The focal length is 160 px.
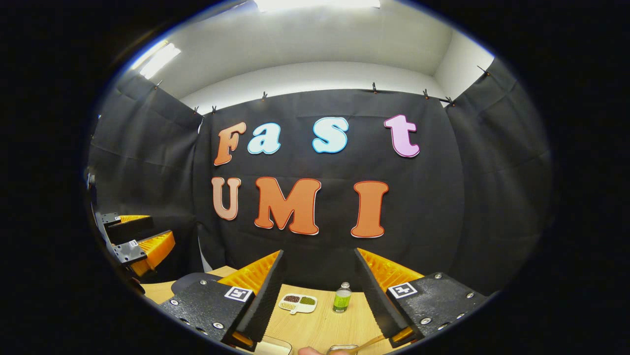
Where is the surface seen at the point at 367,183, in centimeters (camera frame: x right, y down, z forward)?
(24.1, 1.3, 70.7)

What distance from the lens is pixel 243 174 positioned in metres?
0.845

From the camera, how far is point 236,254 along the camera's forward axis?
0.794 meters

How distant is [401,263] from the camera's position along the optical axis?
0.600 metres

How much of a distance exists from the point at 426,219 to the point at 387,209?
22.6 cm

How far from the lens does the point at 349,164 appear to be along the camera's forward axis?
74.2 centimetres

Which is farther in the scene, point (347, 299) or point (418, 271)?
point (418, 271)

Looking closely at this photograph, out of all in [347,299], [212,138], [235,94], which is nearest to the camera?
[347,299]

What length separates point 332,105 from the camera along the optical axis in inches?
32.31

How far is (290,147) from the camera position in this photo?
81.6 cm

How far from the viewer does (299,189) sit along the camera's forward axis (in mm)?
763

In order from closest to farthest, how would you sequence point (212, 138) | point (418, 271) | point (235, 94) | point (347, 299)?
1. point (347, 299)
2. point (418, 271)
3. point (212, 138)
4. point (235, 94)

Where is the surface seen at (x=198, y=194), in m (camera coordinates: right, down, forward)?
(-0.827, 0.101, 0.880)

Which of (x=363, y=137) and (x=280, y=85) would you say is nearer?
(x=363, y=137)

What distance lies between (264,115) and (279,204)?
2.107 feet

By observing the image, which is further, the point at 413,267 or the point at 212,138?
the point at 212,138

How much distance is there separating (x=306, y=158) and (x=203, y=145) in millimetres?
809

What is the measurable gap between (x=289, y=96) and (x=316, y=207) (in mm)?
817

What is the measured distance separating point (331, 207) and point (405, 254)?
18.51 inches

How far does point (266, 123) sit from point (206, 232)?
36.31 inches

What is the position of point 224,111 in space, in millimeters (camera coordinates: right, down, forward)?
(-722, -623, 983)

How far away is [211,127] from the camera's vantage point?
97.1 centimetres

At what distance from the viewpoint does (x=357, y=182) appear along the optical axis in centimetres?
72.1
